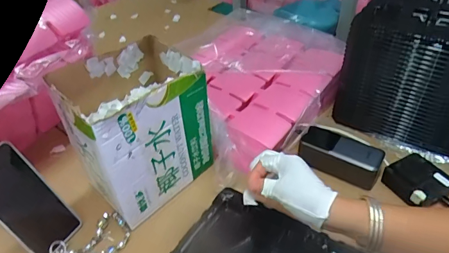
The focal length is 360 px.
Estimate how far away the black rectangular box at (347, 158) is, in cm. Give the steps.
Edge pixels: (299, 142), (379, 172)
Actual size: about 14.5 cm
Size in pixels = sqrt((379 - 299)^2 + (172 - 142)^2) = 85 px
Distance = focal length * actual size / size in pixels = 360 * 14.5 / 85 = 61.4 cm
